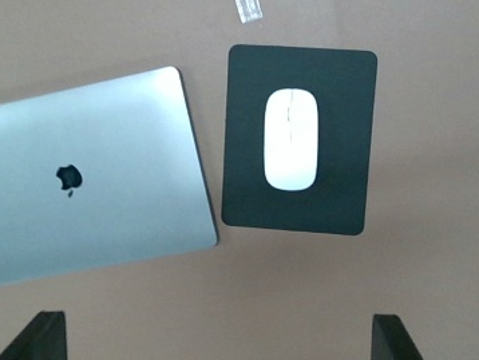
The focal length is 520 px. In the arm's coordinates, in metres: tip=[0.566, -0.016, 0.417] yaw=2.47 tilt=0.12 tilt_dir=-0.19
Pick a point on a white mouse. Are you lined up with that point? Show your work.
White mouse: pixel (289, 139)
Where the gripper would land: (285, 131)
Offset right in the image ≈ 0.005 m
Offset up in the image ≈ -0.009 m
Image right, in the arm's axes = (cos(yaw), sin(yaw)) = (cos(2.47), sin(2.47)) = (-0.783, 0.622)
Image up, in the arm's axes = (-sin(yaw), cos(yaw)) = (-0.622, -0.783)
Move = offset right × image right + offset up × image up = 0.005 × (-0.783, 0.622) + (-0.009) × (-0.622, -0.783) = (0.002, 0.010) m
New position = tip + move = (0.566, -0.016) + (0.002, 0.010) = (0.568, -0.006) m
Distance to move = √(0.002² + 0.010²) = 0.010 m
Lined up (within 0.02 m)? 0.010 < 0.02, so yes
